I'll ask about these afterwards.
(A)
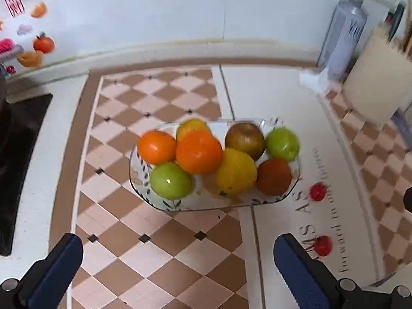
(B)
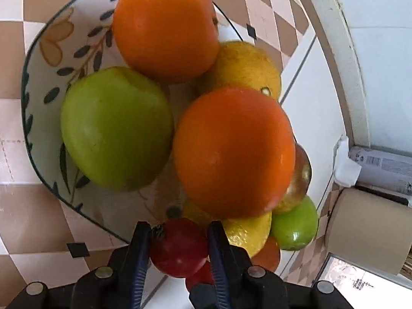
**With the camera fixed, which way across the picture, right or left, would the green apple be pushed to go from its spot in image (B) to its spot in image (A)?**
right

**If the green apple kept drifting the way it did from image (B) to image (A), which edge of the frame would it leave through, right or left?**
right

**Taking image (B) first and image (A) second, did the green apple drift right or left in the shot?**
right

